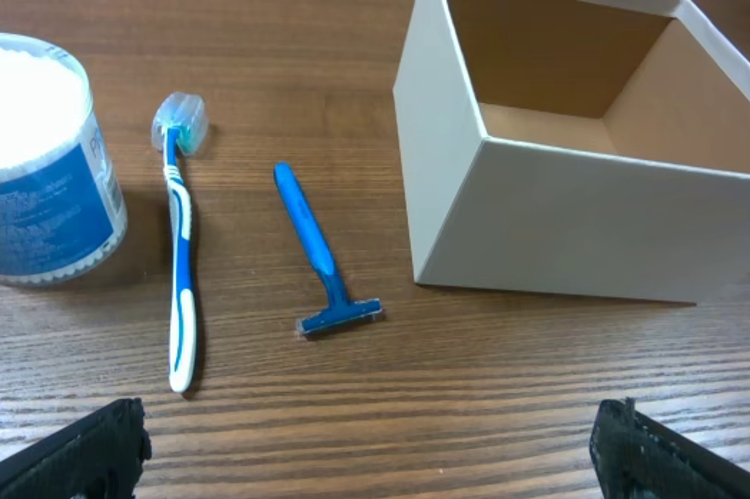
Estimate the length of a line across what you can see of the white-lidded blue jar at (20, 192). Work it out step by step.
Physical span ~ 10.8 cm
Endpoints: (20, 36), (20, 283)
Span in pixels = 283 - 36 = 247 px
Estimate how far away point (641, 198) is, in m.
0.218
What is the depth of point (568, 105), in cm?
38.1
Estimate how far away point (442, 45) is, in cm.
24.2
